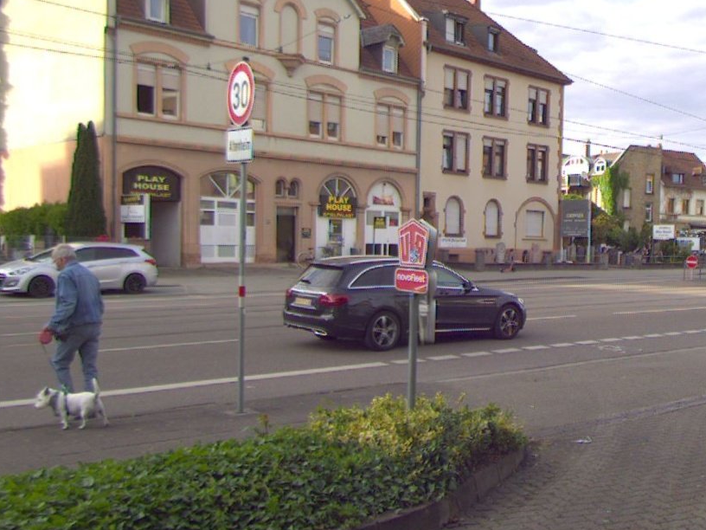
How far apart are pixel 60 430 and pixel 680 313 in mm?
15329

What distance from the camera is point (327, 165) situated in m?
41.6

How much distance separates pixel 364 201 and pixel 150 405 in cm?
3472

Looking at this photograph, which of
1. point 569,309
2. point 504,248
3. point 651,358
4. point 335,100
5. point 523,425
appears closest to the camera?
point 523,425

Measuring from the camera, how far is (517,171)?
50079 mm

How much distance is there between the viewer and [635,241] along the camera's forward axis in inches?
2324

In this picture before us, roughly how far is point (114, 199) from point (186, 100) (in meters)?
5.02

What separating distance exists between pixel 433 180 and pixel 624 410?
124 ft

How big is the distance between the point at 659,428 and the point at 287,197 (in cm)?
3357

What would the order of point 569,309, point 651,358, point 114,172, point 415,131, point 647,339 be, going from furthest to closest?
point 415,131 > point 114,172 > point 569,309 > point 647,339 > point 651,358

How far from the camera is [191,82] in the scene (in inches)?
1468

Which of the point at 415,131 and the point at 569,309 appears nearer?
the point at 569,309

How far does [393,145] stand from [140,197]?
14760mm

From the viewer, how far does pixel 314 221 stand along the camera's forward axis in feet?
136

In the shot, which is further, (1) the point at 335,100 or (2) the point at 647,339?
(1) the point at 335,100

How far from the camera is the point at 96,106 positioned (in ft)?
115

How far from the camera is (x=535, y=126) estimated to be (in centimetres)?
5096

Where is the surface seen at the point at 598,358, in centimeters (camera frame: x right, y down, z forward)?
(369, 135, 1242)

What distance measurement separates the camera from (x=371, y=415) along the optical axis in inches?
244

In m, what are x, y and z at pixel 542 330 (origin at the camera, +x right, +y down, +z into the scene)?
(3.63, 1.21, 16.04)

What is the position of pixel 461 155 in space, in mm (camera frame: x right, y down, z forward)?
(6115, -5886, 47380)

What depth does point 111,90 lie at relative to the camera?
1388 inches

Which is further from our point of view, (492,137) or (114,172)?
(492,137)
